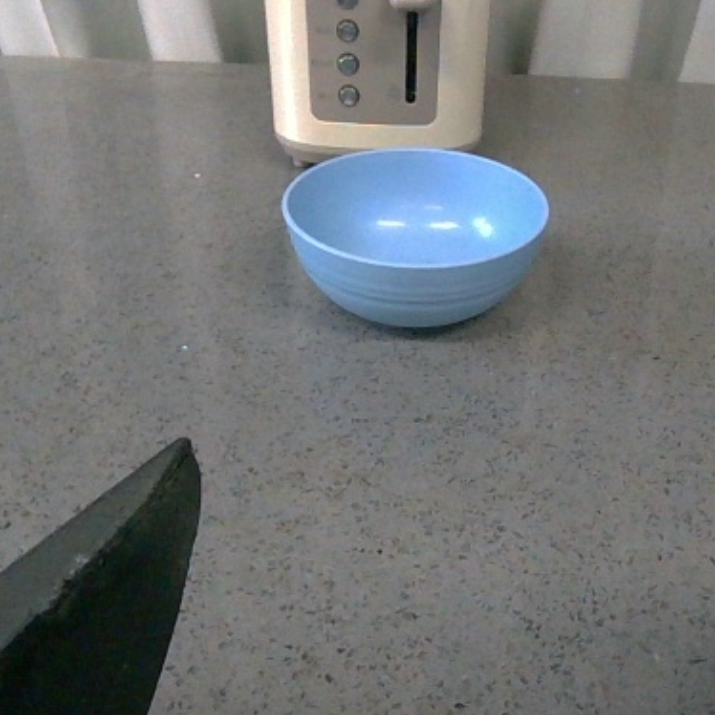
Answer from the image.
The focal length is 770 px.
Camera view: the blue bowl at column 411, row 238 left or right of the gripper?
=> left
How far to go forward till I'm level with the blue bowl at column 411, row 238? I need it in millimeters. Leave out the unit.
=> 328
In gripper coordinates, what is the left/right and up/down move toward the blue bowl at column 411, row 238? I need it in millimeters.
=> 24 left, 118 down
